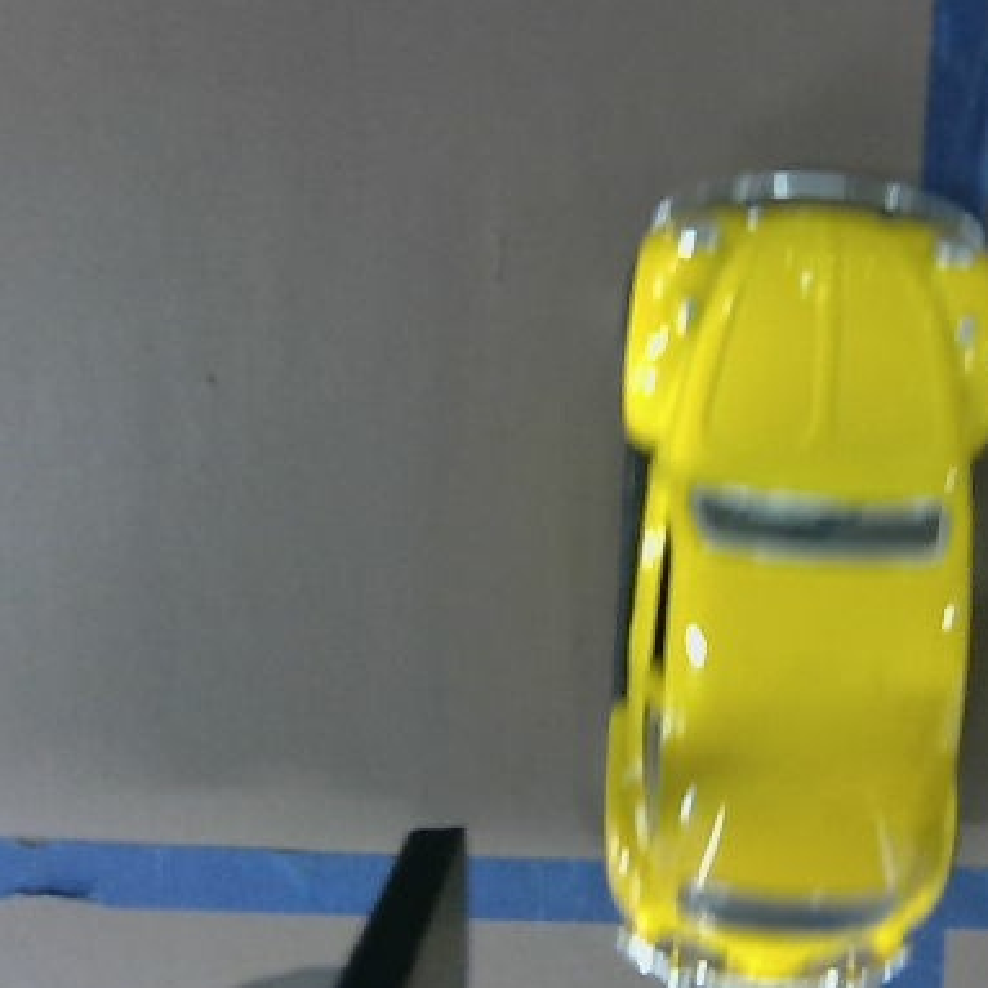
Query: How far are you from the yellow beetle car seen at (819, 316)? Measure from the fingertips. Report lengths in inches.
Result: Right now, the yellow beetle car is 3 inches from the gripper tips.
